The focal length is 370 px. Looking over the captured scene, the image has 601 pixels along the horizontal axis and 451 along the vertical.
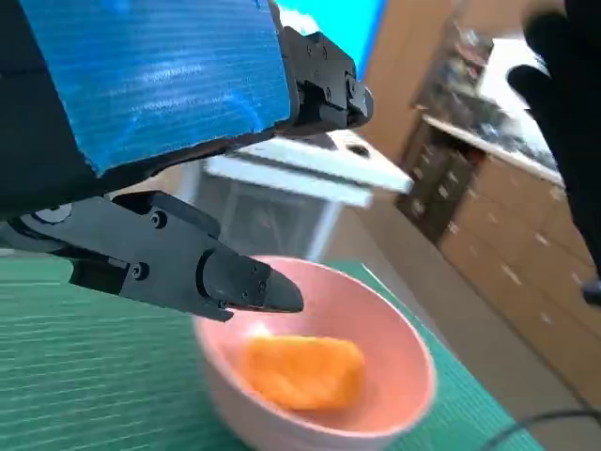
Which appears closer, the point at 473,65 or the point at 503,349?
the point at 503,349

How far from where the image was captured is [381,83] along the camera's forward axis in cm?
309.2

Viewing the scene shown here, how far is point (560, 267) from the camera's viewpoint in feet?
5.923

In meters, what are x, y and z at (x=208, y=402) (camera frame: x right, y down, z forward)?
(-0.077, 0.147, 0.308)

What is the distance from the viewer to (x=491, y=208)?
7.436 feet

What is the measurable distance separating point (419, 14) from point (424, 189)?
1380mm

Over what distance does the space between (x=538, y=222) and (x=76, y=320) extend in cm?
219.6

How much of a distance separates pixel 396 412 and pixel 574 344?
6.263 ft

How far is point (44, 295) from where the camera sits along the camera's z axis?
1.145 ft

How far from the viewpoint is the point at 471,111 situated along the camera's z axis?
2.787m

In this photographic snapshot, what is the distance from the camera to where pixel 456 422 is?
1.228 feet

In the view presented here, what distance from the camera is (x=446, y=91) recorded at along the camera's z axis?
2.993 metres

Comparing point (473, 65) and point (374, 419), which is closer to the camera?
point (374, 419)

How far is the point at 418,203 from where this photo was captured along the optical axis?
302.1cm

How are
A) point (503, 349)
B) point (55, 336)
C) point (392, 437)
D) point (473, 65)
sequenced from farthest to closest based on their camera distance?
point (473, 65) → point (503, 349) → point (55, 336) → point (392, 437)

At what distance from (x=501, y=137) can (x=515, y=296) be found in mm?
1139

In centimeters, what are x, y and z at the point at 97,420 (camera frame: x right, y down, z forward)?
(-14.7, 14.0, 26.5)

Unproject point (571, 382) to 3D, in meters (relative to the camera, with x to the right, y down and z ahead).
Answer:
(1.248, 0.711, 1.672)

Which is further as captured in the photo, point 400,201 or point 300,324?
point 400,201

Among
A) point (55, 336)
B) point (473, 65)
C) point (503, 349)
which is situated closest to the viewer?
point (55, 336)

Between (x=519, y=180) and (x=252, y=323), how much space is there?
2.254 m

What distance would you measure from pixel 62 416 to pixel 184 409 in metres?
0.085

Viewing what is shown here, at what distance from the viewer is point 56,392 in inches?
10.75
